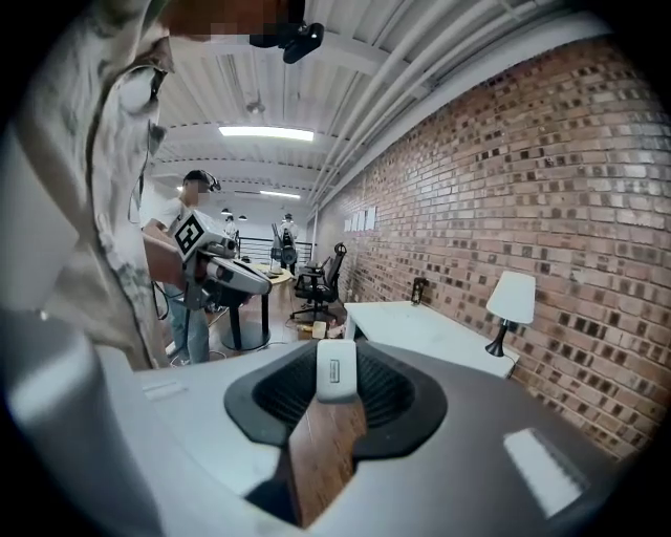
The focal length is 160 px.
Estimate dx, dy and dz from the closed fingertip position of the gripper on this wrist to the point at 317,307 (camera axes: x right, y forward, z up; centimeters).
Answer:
(-28.6, 209.0, -56.4)

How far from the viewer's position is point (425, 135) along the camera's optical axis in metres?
1.04

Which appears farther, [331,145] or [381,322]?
[331,145]

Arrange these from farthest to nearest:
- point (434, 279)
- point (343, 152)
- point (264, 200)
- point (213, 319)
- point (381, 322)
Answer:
point (264, 200) > point (343, 152) > point (213, 319) > point (434, 279) > point (381, 322)

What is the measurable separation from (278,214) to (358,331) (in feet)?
16.34

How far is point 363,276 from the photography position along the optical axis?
2.10 metres

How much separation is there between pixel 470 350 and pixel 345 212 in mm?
2979

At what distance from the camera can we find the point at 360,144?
1.87m

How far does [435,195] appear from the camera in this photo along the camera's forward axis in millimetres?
1002

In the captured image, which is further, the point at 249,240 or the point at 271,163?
the point at 249,240

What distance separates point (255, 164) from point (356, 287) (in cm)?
430.5

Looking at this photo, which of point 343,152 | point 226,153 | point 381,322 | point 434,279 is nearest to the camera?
point 381,322

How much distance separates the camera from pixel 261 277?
0.24 metres

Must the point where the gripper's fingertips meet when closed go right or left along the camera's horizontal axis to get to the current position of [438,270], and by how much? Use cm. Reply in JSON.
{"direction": "right", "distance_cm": 69.1}

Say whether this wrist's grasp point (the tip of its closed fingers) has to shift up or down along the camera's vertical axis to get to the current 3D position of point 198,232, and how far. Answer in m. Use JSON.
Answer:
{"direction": "up", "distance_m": 0.103}

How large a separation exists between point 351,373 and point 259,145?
13.821 ft

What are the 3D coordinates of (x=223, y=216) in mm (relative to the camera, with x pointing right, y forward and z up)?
(-3993, 4734, 1681)

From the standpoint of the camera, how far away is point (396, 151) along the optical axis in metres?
1.46

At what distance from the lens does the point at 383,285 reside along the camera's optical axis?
1619mm

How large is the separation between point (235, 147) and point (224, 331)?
392.8 cm

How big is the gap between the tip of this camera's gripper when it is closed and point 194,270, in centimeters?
23.3

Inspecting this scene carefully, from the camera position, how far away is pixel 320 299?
6.594ft

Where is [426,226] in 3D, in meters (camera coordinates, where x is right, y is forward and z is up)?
(0.671, 1.095, 0.292)

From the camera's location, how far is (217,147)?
107.40 inches

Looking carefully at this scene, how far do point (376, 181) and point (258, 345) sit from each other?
2.37 m

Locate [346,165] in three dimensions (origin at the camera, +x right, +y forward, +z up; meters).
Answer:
(0.189, 3.094, 2.147)

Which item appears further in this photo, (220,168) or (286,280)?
(220,168)
